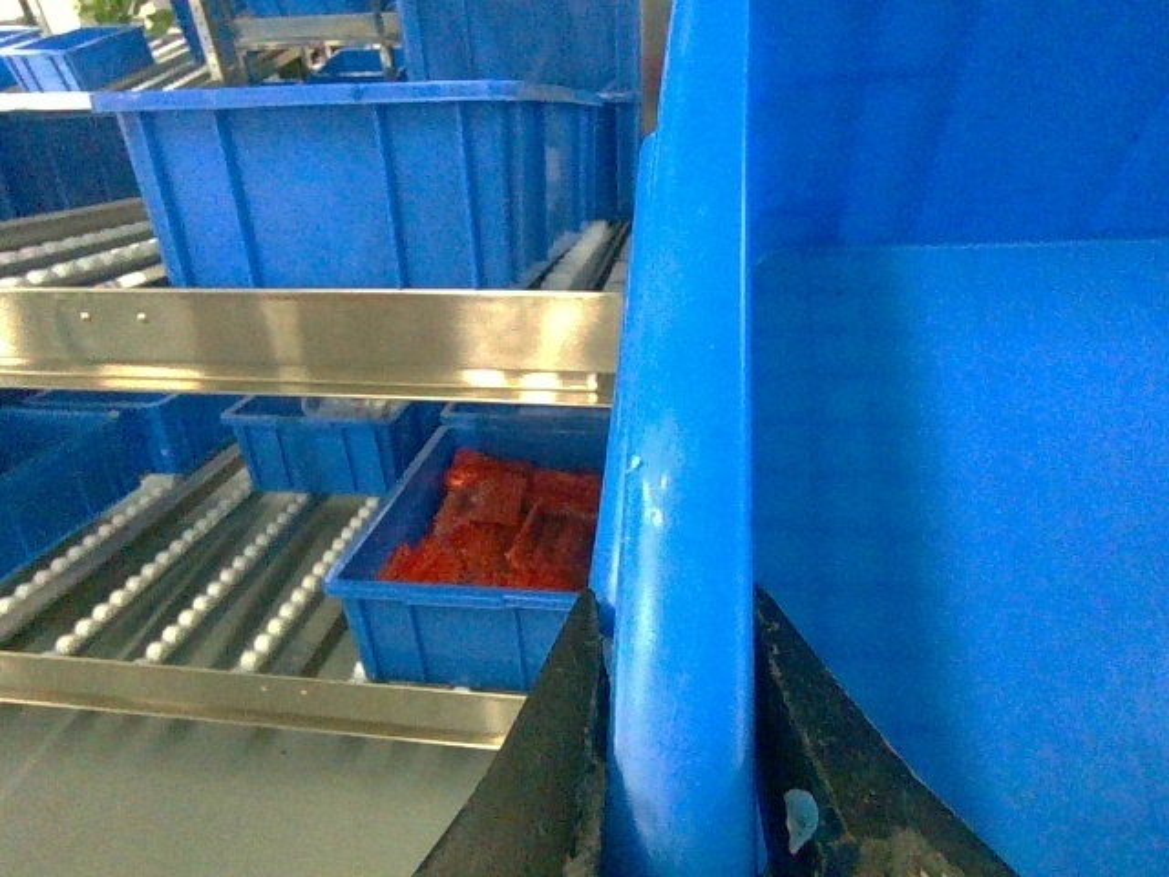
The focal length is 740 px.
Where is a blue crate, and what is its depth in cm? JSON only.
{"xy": [431, 183], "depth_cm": 59.0}
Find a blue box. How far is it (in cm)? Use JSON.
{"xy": [66, 466], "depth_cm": 131.5}
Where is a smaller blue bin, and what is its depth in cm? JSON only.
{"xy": [294, 448], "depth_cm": 138.9}
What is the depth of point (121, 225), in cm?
115.0
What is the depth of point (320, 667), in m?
1.025
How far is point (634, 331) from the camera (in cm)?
10.1
